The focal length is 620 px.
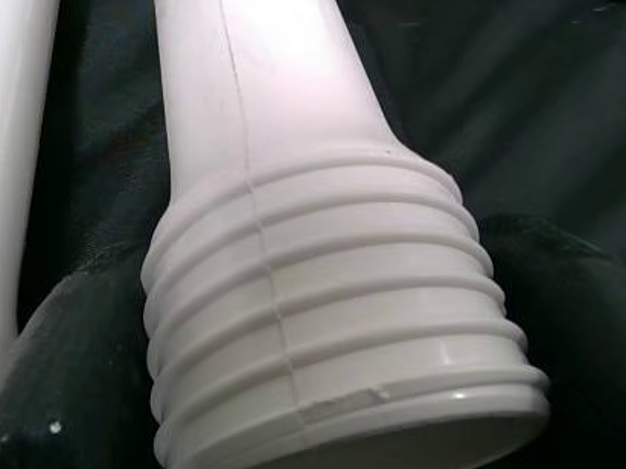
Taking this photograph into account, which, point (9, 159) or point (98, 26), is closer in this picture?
point (9, 159)

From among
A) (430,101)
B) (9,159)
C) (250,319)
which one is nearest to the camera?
(250,319)

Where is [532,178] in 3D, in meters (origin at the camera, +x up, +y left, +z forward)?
(0.011, -0.043, 0.124)

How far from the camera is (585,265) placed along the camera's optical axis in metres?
0.072

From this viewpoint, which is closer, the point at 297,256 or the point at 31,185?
the point at 297,256

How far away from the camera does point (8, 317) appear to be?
81 millimetres

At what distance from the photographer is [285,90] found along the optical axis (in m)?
0.080

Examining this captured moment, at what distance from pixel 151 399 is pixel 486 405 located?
0.034m

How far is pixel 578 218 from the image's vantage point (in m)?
0.118

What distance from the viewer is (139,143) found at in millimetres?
124

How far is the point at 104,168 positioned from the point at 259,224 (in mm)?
70

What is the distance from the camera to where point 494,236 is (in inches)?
3.20

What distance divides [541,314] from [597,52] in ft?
0.341

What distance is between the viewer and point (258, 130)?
7.4cm

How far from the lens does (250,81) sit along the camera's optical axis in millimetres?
81

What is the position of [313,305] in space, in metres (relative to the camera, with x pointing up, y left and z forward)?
(-0.007, 0.000, 0.059)

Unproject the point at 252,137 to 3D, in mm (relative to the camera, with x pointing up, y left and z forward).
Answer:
(12, 7, 73)

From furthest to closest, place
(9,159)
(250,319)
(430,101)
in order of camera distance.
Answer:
(430,101) → (9,159) → (250,319)

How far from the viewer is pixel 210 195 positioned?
0.219 ft

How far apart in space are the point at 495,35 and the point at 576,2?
1.08 inches

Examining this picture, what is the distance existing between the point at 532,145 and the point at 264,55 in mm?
69

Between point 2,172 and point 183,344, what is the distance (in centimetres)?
5.6

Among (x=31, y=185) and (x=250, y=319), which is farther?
(x=31, y=185)
